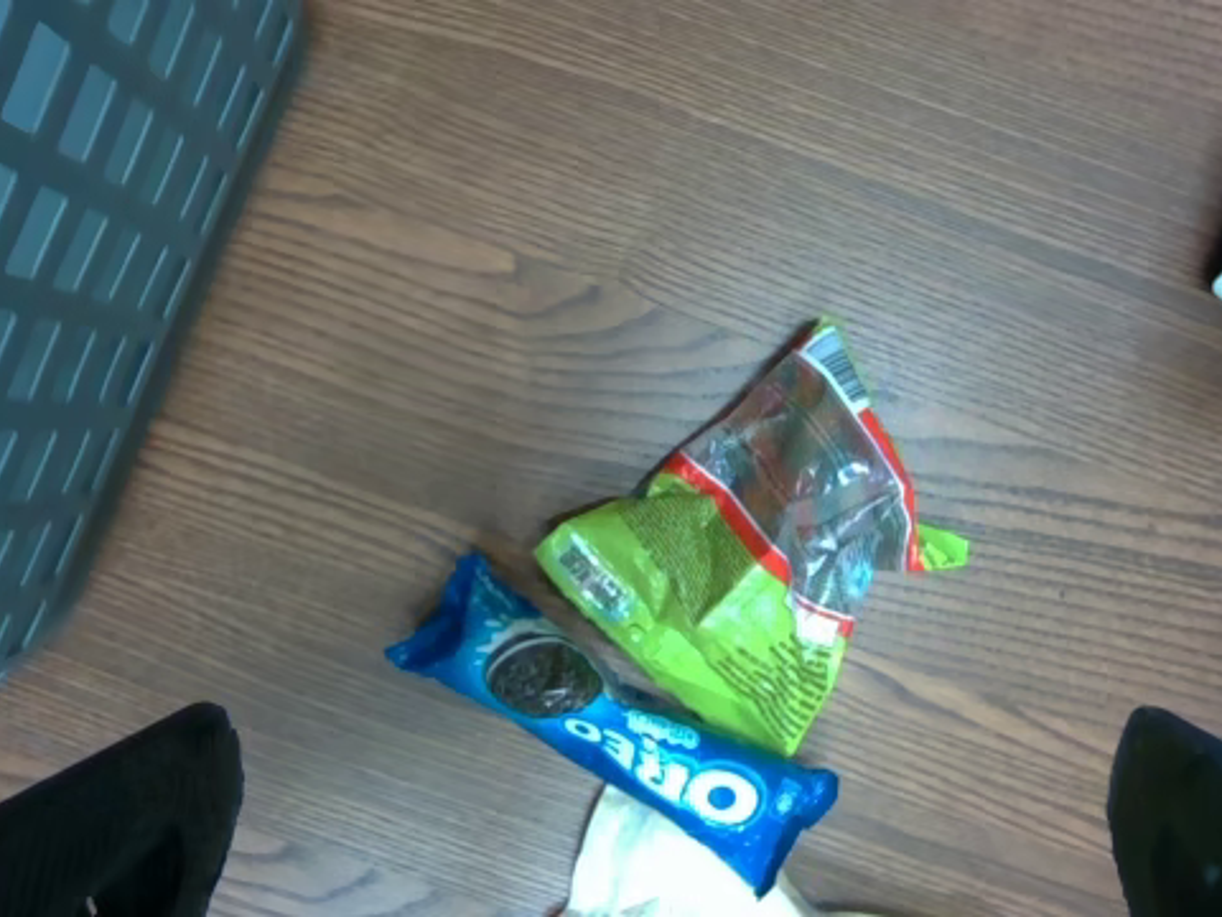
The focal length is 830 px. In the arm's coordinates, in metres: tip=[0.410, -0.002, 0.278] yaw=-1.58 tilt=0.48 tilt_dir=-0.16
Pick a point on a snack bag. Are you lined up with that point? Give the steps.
Snack bag: pixel (719, 569)
Going straight down, the gripper lands at: (611, 553)
Offset right in the picture: about 0.045 m
Offset up in the picture: about -0.006 m
Picture right, in the arm's axes = (cos(yaw), sin(yaw)) = (cos(-1.58), sin(-1.58)) = (-0.009, -1.000)
Picture up, in the arm's axes = (-sin(yaw), cos(yaw)) = (1.000, -0.009)
Move = offset right * picture right + offset up * picture up = 0.045 * (-0.009, -1.000) + (-0.006) * (1.000, -0.009) = (-0.006, -0.045) m
Goal = tip + move = (0.410, -0.002) + (-0.006, -0.045) = (0.404, -0.047) m
Length of the move = sqrt((-0.006)^2 + (-0.045)^2) = 0.045 m
Lined up (within 0.02 m)? 0.045 >= 0.02, so no
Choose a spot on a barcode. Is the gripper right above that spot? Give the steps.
Barcode: pixel (826, 347)
Going straight down, the gripper lands at: (611, 553)
Offset right in the picture: about 0.092 m
Offset up in the picture: about 0.089 m
Picture right, in the arm's axes = (cos(yaw), sin(yaw)) = (cos(-1.58), sin(-1.58)) = (-0.009, -1.000)
Picture up, in the arm's axes = (-sin(yaw), cos(yaw)) = (1.000, -0.009)
Move = offset right * picture right + offset up * picture up = 0.092 * (-0.009, -1.000) + 0.089 * (1.000, -0.009) = (0.088, -0.093) m
Goal = tip + move = (0.410, -0.002) + (0.088, -0.093) = (0.498, -0.095) m
Length of the move = sqrt(0.088^2 + (-0.093)^2) = 0.128 m
Lined up (within 0.02 m)? 0.128 >= 0.02, so no
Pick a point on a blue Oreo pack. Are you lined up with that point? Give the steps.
Blue Oreo pack: pixel (742, 798)
Going straight down, the gripper lands at: (611, 553)
Offset right in the picture: about 0.056 m
Offset up in the picture: about -0.100 m
Picture right, in the arm's axes = (cos(yaw), sin(yaw)) = (cos(-1.58), sin(-1.58)) = (-0.009, -1.000)
Picture up, in the arm's axes = (-sin(yaw), cos(yaw)) = (1.000, -0.009)
Move = offset right * picture right + offset up * picture up = 0.056 * (-0.009, -1.000) + (-0.100) * (1.000, -0.009) = (-0.101, -0.055) m
Goal = tip + move = (0.410, -0.002) + (-0.101, -0.055) = (0.309, -0.057) m
Length of the move = sqrt((-0.101)^2 + (-0.055)^2) = 0.115 m
Lined up (within 0.02 m)? 0.115 >= 0.02, so no
